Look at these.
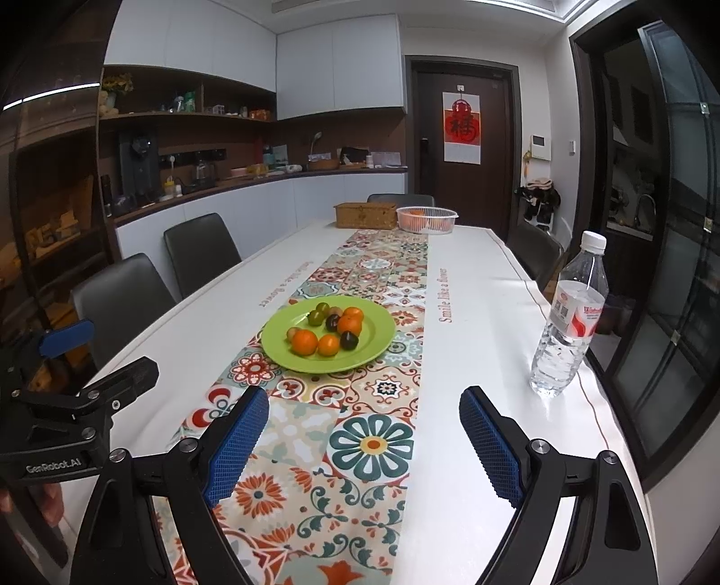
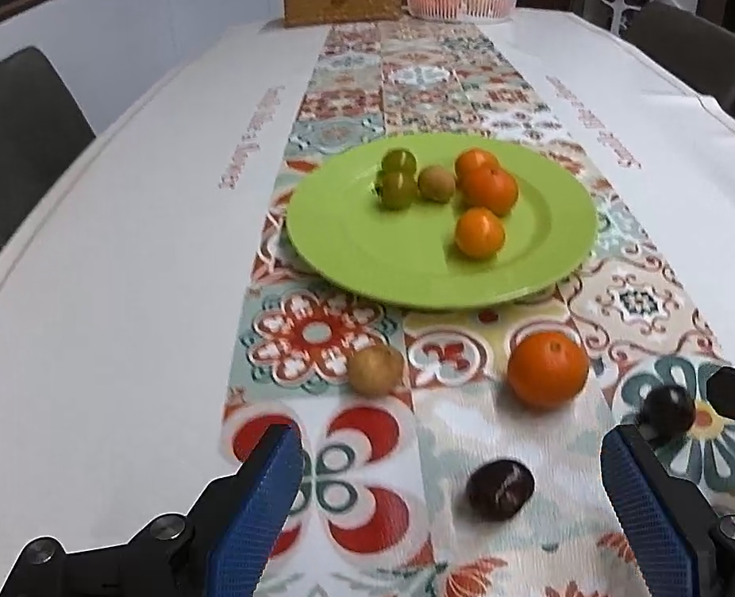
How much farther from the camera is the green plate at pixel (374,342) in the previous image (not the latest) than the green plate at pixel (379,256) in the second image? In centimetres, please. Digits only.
10.6

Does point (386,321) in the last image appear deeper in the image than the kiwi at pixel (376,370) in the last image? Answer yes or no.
Yes

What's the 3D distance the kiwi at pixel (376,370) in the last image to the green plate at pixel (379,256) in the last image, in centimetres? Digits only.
10.5

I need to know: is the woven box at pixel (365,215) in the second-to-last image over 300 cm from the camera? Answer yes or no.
No

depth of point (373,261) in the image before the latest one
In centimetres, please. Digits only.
77.8

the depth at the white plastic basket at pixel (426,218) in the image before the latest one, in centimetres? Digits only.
101.5

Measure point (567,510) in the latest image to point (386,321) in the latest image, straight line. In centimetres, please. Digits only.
14.5

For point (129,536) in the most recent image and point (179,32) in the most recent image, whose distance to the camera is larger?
point (179,32) in the most recent image

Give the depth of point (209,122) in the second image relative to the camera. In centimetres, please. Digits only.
55.0

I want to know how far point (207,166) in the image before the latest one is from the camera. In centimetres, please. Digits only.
143.5

